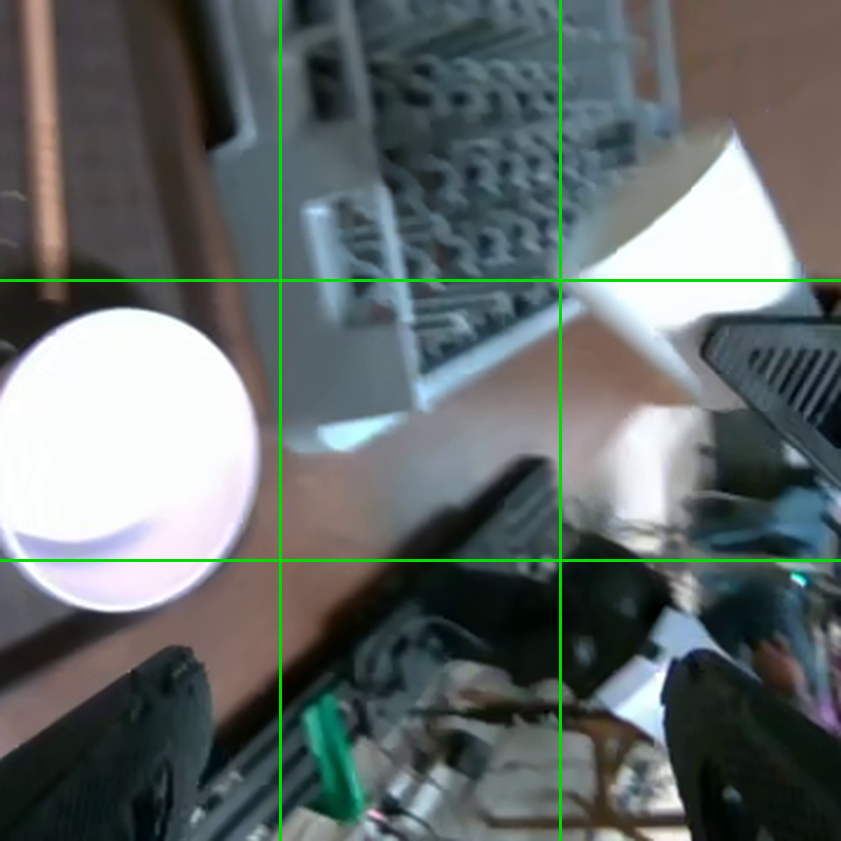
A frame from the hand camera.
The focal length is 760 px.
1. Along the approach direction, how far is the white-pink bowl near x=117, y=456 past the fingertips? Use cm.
around 22.6 centimetres
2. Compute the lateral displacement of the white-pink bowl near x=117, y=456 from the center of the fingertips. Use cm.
left by 14.2 centimetres
